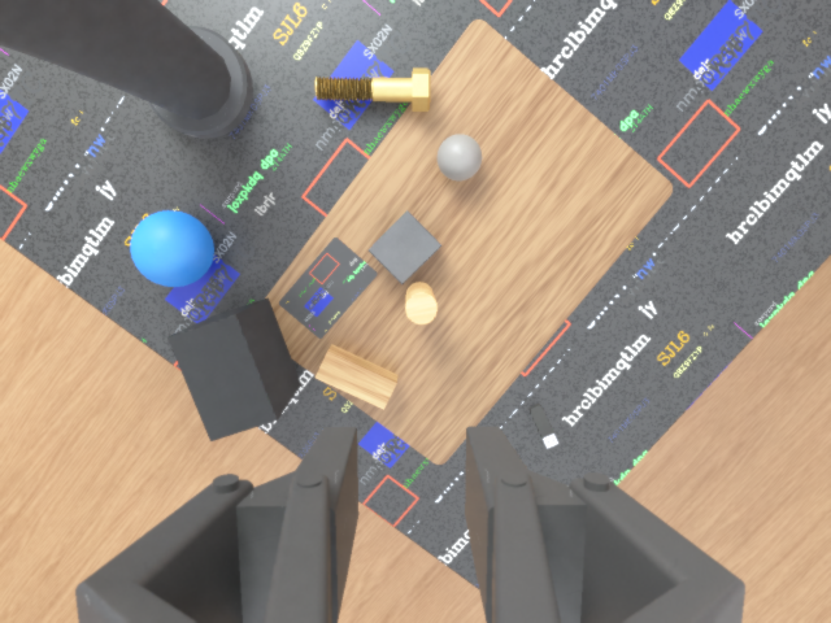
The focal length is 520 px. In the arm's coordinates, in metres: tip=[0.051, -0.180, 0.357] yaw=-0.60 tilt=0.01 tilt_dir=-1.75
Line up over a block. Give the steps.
Block: at (404, 247)
Where the gripper would land: (410, 301)
Offset right in the picture: about -0.005 m
Offset up in the picture: about 0.041 m
Picture right, in the arm's axes = (cos(yaw), sin(yaw)) = (cos(-0.60), sin(-0.60)) = (0.825, -0.565)
Picture up, in the arm's axes = (-sin(yaw), cos(yaw)) = (0.565, 0.825)
Move = offset right * picture right + offset up * picture up = -0.005 * (0.825, -0.565) + 0.041 * (0.565, 0.825) = (0.019, 0.037) m
Goal = tip + move = (0.051, -0.180) + (0.019, 0.037) = (0.070, -0.143) m
Distance to move = sqrt(0.019^2 + 0.037^2) = 0.042 m
Lined up already (within 0.02 m)? 0.042 >= 0.02, so no
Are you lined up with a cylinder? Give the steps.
Cylinder: at (421, 304)
Where the gripper would land: (410, 301)
Offset right in the picture: about 0.008 m
Offset up in the picture: about -0.002 m
Picture right, in the arm's axes = (cos(yaw), sin(yaw)) = (cos(-0.60), sin(-0.60)) = (0.825, -0.565)
Picture up, in the arm's axes = (-sin(yaw), cos(yaw)) = (0.565, 0.825)
Move = offset right * picture right + offset up * picture up = 0.008 * (0.825, -0.565) + (-0.002) * (0.565, 0.825) = (0.005, -0.006) m
Goal = tip + move = (0.051, -0.180) + (0.005, -0.006) = (0.056, -0.186) m
Distance to move = sqrt(0.005^2 + (-0.006)^2) = 0.008 m
Lined up (within 0.02 m)? 0.008 < 0.02, so yes
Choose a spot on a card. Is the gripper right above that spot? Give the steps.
Card: at (327, 287)
Where the gripper would land: (410, 301)
Offset right in the picture: about -0.079 m
Offset up in the picture: about 0.003 m
Picture right, in the arm's axes = (cos(yaw), sin(yaw)) = (cos(-0.60), sin(-0.60)) = (0.825, -0.565)
Picture up, in the arm's axes = (-sin(yaw), cos(yaw)) = (0.565, 0.825)
Move = offset right * picture right + offset up * picture up = -0.079 * (0.825, -0.565) + 0.003 * (0.565, 0.825) = (-0.063, 0.047) m
Goal = tip + move = (0.051, -0.180) + (-0.063, 0.047) = (-0.012, -0.133) m
Distance to move = sqrt((-0.063)^2 + 0.047^2) = 0.079 m
Lined up (within 0.02 m)? 0.079 >= 0.02, so no
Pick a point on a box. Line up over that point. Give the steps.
Box: at (236, 369)
Where the gripper would land: (410, 301)
Offset right in the picture: about -0.138 m
Offset up in the picture: about -0.051 m
Picture right, in the arm's axes = (cos(yaw), sin(yaw)) = (cos(-0.60), sin(-0.60)) = (0.825, -0.565)
Picture up, in the arm's axes = (-sin(yaw), cos(yaw)) = (0.565, 0.825)
Move = offset right * picture right + offset up * picture up = -0.138 * (0.825, -0.565) + (-0.051) * (0.565, 0.825) = (-0.143, 0.036) m
Goal = tip + move = (0.051, -0.180) + (-0.143, 0.036) = (-0.092, -0.144) m
Distance to move = sqrt((-0.143)^2 + 0.036^2) = 0.147 m
Lined up already (within 0.02 m)? 0.147 >= 0.02, so no
